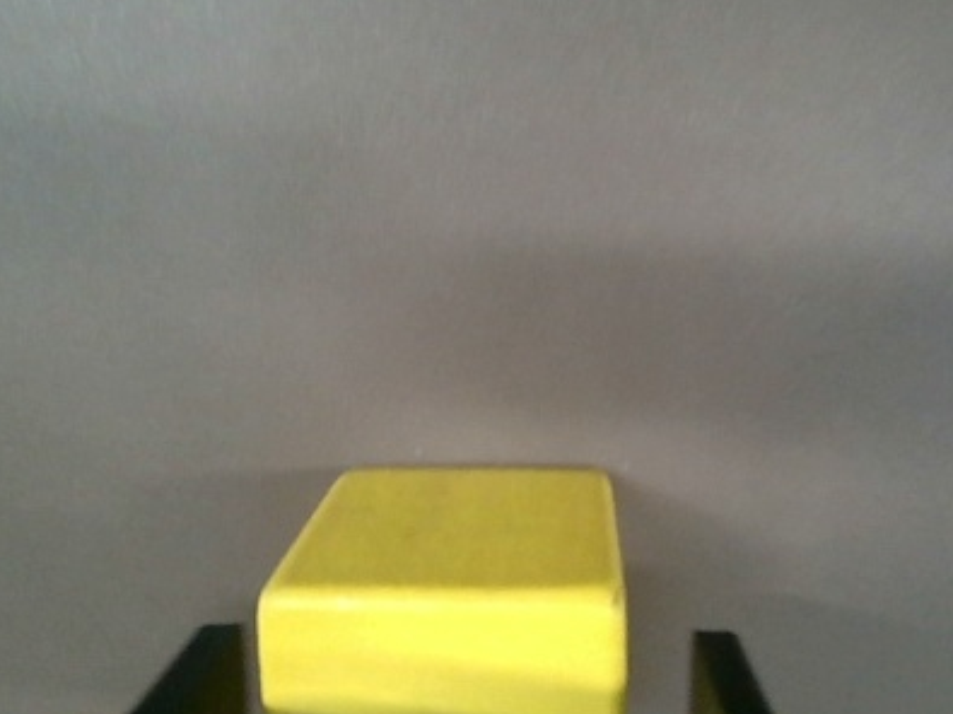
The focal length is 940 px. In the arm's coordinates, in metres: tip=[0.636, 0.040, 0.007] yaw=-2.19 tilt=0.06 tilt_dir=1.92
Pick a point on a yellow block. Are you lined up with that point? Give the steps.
Yellow block: pixel (442, 616)
Where the gripper would land: (475, 669)
Gap right in the picture ≈ 0.000 m
Gap up in the picture ≈ 0.028 m
Picture right, in the arm's axes = (cos(yaw), sin(yaw)) = (cos(-2.19), sin(-2.19)) = (-0.580, -0.814)
Picture up, in the arm's axes = (-sin(yaw), cos(yaw)) = (0.814, -0.580)
Move = gap right × picture right + gap up × picture up = 0.000 × (-0.580, -0.814) + 0.028 × (0.814, -0.580) = (0.023, -0.016) m
New position = tip + move = (0.636, 0.040) + (0.023, -0.016) = (0.659, 0.024) m
Distance to move = √(0.023² + (-0.016)²) = 0.028 m
Lined up (within 0.02 m)? 0.028 ≥ 0.02, so no
